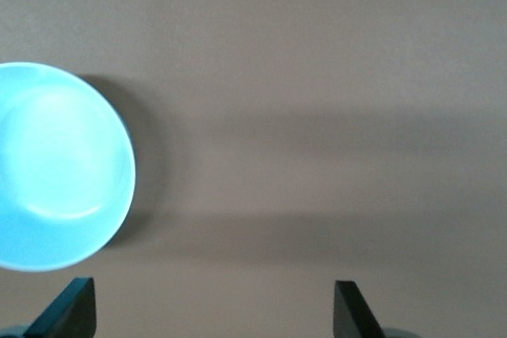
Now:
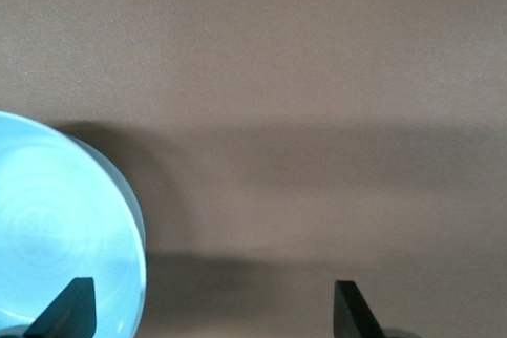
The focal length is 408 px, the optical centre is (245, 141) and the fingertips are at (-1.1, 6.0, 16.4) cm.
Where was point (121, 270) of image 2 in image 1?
[119, 176]
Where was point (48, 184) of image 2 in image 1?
[65, 119]
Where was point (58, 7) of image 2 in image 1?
out of view
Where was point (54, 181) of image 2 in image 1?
[69, 117]
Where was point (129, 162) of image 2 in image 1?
[123, 104]
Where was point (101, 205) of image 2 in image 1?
[103, 134]
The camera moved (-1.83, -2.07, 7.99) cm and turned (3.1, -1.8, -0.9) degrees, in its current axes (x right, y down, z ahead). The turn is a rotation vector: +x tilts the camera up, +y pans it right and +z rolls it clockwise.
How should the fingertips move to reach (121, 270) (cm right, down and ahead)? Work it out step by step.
Match in image 1: (119, 176)
Lens distortion: small
With the camera's turn undone = (119, 176) rotated by (-3.1, 1.8, 0.9) degrees = (132, 196)
Disparity in y = 196 - 270 = -74 px
Pixels from centre = 196 - 141 = 55 px
Depth = (focal length * move down - pixels from centre * move ahead) / disparity = (408 * (-2.07) - 55 * 7.99) / (-74) = (-844.56 - 439.45) / (-74) = -1284.01 / (-74) = 17.4 cm
Right of the camera = (x - centre x) * depth / focal length = (121 - 245) * 17.4 / 408 = -5.3 cm
Down from the camera = (y - centre y) * depth / focal length = (270 - 141) * 17.4 / 408 = 5.5 cm
Offset = (right, down, depth) - fingertips = (-5.3, 5.5, 17.4) - (-1.1, 6.0, 16.4) = (-4.2, -0.5, 1.0) cm
Between the fingers? maybe
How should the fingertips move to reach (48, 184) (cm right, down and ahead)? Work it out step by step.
Match in image 1: (65, 119)
Lens distortion: small
With the camera's turn undone = (65, 119) rotated by (-3.1, 1.8, 0.9) degrees = (81, 139)
Disparity in y = 139 - 184 = -45 px
Pixels from centre = 139 - 141 = -2 px
Depth = (focal length * move down - pixels from centre * move ahead) / disparity = (408 * (-2.07) - (-2) * 7.99) / (-45) = (-844.56 - (-15.98)) / (-45) = -828.58 / (-45) = 18.4 cm
Right of the camera = (x - centre x) * depth / focal length = (48 - 245) * 18.4 / 408 = -8.9 cm
Down from the camera = (y - centre y) * depth / focal length = (184 - 141) * 18.4 / 408 = 1.9 cm
Offset = (right, down, depth) - fingertips = (-8.9, 1.9, 18.4) - (-1.1, 6.0, 16.4) = (-7.8, -4.1, 2.0) cm
Between the fingers? no
